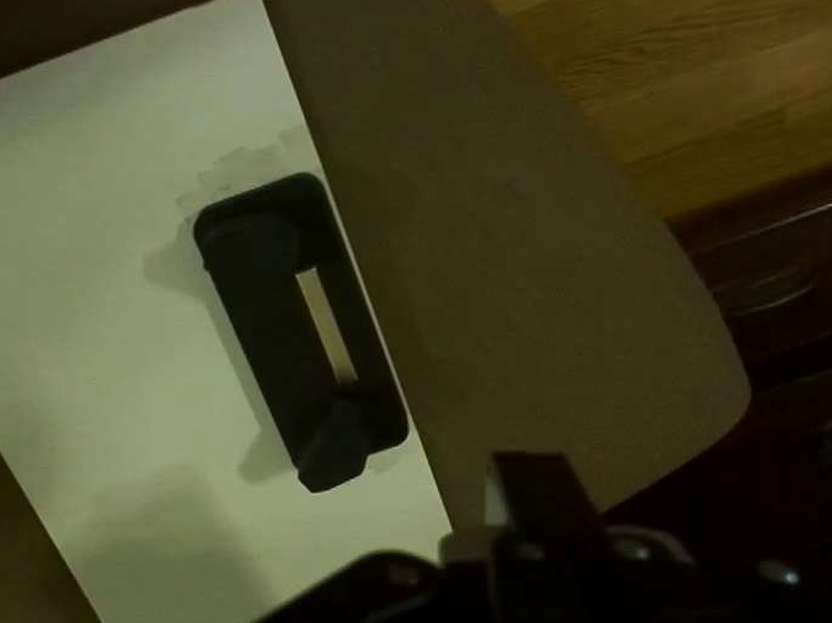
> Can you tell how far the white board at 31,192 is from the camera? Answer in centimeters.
38.4 cm.
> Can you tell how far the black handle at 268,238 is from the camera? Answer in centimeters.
37.9 cm.
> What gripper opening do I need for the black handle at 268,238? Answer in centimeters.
5.9 cm.
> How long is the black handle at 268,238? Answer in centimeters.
13.3 cm.
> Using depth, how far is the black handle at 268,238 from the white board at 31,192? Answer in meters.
0.105 m.
